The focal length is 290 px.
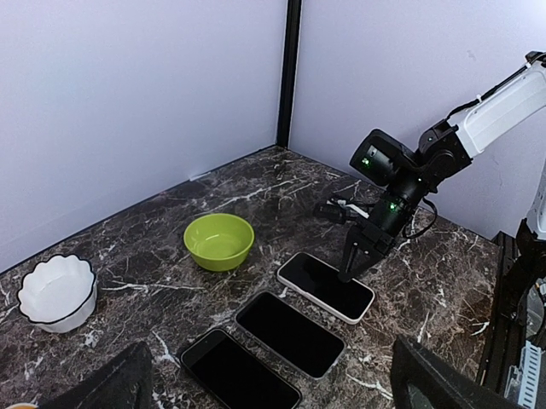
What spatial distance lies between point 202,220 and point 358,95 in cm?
55.0

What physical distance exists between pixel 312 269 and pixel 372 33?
60.9cm

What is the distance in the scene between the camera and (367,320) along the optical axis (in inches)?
15.62

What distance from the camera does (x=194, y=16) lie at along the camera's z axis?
539 millimetres

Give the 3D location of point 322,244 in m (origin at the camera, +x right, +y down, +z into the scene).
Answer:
(0.106, 0.073, 0.537)

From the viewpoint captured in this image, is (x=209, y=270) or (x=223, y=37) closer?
(x=209, y=270)

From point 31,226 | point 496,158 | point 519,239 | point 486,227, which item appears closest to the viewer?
point 519,239

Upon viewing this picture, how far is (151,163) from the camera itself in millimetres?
626

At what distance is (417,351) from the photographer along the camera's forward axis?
0.075 m

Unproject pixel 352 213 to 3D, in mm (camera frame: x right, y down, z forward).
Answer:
(139, 12, 457)

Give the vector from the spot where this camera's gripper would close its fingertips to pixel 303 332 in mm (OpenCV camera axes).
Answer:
(48, 117, 276)

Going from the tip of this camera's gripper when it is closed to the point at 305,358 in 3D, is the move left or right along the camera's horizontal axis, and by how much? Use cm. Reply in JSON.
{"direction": "right", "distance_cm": 4.9}

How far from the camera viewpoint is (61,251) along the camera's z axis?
0.460 metres

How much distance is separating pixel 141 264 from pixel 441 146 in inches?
19.78

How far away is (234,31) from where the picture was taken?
2.087 ft

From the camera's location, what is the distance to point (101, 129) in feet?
1.638

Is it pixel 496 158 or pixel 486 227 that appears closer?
pixel 496 158

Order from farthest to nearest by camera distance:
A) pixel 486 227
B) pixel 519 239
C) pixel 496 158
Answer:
pixel 486 227 > pixel 496 158 > pixel 519 239

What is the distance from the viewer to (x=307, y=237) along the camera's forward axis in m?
0.552

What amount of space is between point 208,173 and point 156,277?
0.375 m

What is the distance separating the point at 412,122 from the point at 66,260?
811mm

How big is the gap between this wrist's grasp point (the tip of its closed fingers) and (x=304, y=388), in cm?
28.0

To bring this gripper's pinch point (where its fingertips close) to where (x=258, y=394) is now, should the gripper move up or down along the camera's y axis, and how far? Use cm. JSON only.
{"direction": "down", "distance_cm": 16.8}

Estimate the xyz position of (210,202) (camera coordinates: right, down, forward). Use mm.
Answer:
(-121, -8, 628)

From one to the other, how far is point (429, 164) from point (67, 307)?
0.569 metres

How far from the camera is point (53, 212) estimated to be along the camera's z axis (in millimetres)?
474
